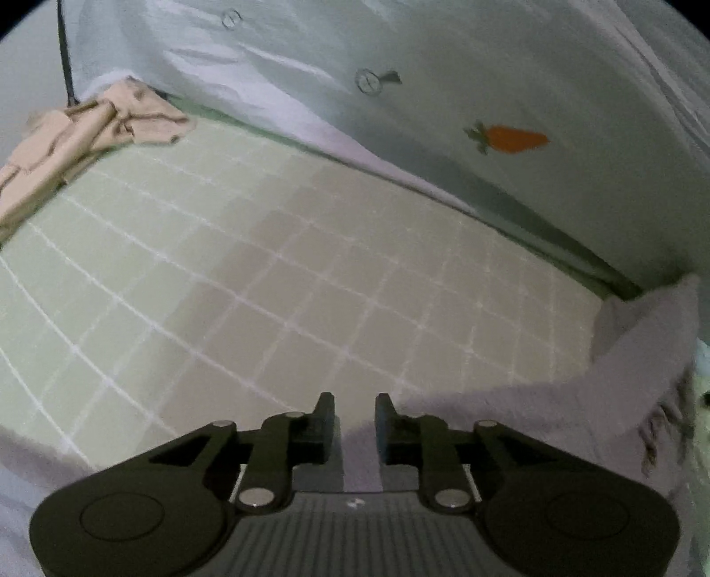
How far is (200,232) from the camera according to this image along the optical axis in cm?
23.2

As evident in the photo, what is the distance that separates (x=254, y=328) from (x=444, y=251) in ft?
0.563

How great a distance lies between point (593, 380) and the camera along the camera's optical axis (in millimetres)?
223

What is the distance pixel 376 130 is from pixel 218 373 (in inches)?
10.61

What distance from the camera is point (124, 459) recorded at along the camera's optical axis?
133 mm

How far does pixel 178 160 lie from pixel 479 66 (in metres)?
0.298

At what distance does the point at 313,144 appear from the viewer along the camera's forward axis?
0.316 metres

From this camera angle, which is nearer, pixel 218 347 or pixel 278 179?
pixel 218 347

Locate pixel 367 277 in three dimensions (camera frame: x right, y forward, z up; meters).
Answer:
(0.013, 0.238, 0.026)

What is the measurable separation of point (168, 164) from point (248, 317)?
0.681ft

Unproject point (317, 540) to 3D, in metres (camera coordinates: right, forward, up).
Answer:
(-0.006, 0.046, -0.039)

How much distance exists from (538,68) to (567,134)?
63mm

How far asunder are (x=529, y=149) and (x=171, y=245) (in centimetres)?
31.0

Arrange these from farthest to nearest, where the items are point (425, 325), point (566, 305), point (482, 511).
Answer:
point (566, 305) → point (425, 325) → point (482, 511)

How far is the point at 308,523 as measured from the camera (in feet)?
0.165

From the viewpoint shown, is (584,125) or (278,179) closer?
(584,125)

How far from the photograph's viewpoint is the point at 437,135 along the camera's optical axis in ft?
0.891

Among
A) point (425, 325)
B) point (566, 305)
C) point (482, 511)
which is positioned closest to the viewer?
point (482, 511)

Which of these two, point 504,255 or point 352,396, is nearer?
point 352,396

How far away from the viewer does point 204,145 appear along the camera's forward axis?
30.1 cm

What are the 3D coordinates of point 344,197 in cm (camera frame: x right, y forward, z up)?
(-0.5, 28.7, 10.5)

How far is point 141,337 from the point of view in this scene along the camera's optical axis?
0.175 meters

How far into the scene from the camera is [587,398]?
0.625 feet
